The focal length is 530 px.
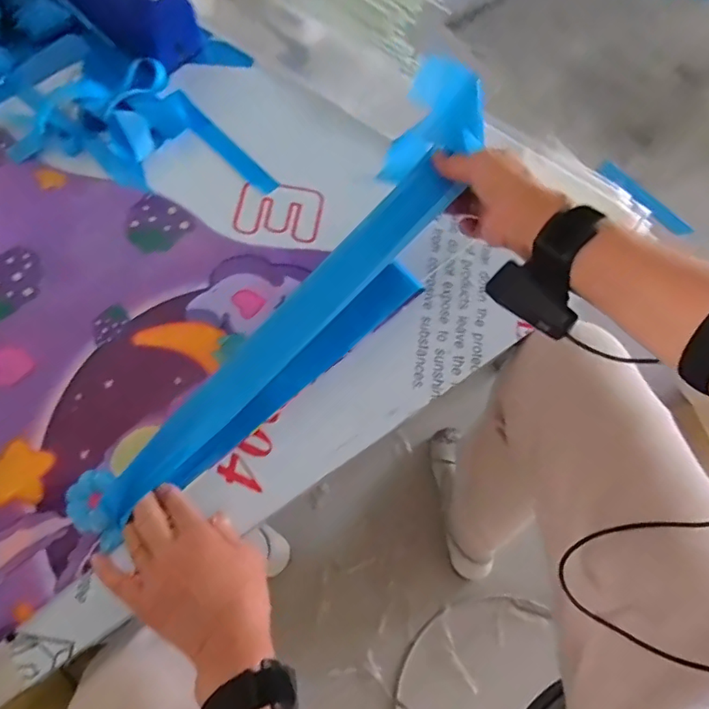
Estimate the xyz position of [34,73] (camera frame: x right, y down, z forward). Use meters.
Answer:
(-0.373, -0.327, 0.616)

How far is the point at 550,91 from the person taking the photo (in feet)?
4.25

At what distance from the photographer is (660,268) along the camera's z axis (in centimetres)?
34.8

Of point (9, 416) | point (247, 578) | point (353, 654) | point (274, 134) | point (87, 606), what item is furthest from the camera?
point (353, 654)

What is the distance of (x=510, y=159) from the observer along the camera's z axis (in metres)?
0.43

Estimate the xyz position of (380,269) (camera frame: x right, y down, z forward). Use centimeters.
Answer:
(2.7, -8.7, 54.1)

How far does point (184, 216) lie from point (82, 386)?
0.21 meters

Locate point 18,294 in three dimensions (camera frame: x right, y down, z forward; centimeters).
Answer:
(-33.7, -6.0, 52.9)

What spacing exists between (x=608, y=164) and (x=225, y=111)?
86.5 centimetres

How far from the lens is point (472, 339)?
537 millimetres

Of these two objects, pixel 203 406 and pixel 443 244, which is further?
pixel 443 244

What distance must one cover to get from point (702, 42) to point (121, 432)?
5.038 ft

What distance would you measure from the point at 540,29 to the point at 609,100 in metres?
0.24

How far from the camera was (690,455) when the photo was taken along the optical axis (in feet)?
1.51

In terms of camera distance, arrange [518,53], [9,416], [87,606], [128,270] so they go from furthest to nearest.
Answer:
[518,53]
[128,270]
[9,416]
[87,606]

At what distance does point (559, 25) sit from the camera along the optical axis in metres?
1.25

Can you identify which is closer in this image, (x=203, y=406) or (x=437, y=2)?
(x=203, y=406)

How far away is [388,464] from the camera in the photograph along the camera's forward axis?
940mm

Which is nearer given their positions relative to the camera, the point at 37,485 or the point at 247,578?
the point at 247,578

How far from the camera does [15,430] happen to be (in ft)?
1.58

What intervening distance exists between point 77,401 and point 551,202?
0.45 m

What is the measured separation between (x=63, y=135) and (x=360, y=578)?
756 millimetres

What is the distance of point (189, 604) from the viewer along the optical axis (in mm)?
383
